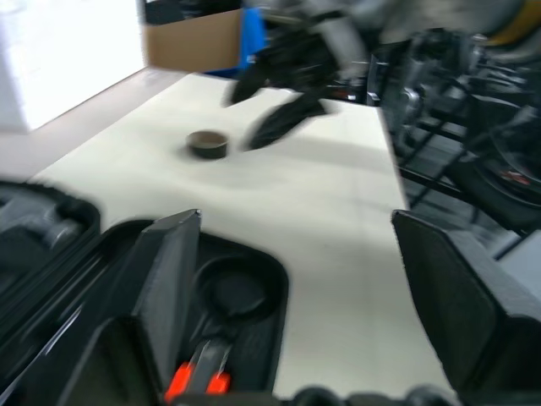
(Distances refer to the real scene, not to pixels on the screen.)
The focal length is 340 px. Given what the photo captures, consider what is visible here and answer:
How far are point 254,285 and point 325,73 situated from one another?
17.6 cm

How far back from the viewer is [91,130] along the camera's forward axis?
0.423 meters

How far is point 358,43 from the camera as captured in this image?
0.933 feet

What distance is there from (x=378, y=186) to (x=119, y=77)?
1.532 ft

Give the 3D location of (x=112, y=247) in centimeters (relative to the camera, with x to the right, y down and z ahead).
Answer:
(-11.1, 3.0, 23.5)

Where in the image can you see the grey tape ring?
(207, 144)

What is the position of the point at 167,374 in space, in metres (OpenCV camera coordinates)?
(-0.022, 0.036, 0.071)

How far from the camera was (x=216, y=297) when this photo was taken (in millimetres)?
213

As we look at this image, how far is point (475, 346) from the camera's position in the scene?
0.065 meters

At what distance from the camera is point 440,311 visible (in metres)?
0.076

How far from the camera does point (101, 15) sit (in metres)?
0.496

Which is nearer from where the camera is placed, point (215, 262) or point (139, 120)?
point (215, 262)

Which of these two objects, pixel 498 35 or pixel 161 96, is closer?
pixel 498 35

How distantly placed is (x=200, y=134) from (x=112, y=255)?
0.233 meters

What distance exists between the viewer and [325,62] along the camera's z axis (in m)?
0.263

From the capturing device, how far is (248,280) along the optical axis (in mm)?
230

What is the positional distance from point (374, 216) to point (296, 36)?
0.613 ft

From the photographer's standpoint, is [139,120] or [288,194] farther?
[139,120]
